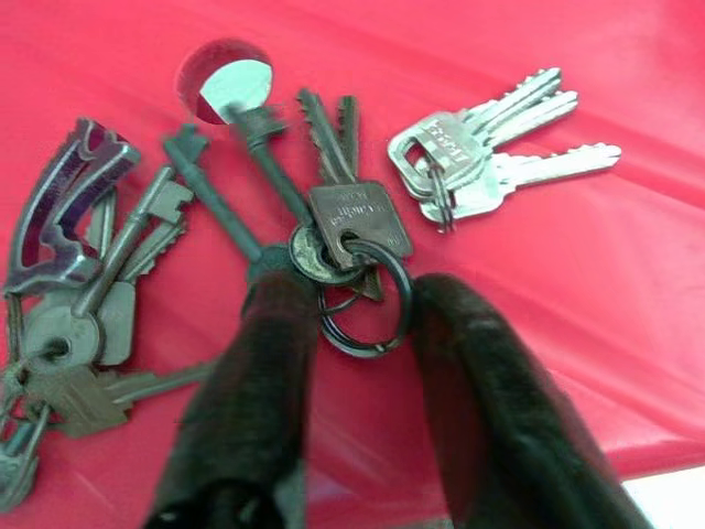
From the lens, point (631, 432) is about 90 millimeters away.
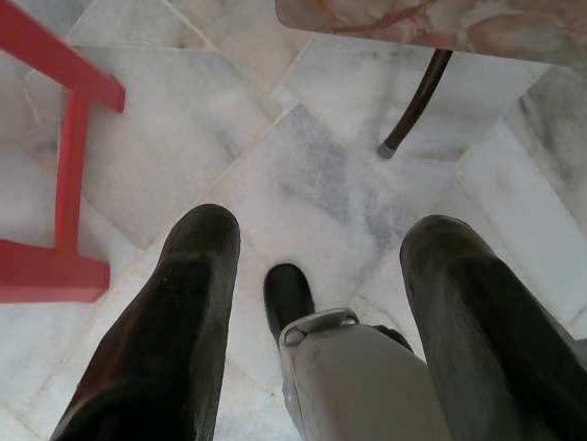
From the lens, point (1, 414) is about 615 millimeters away.
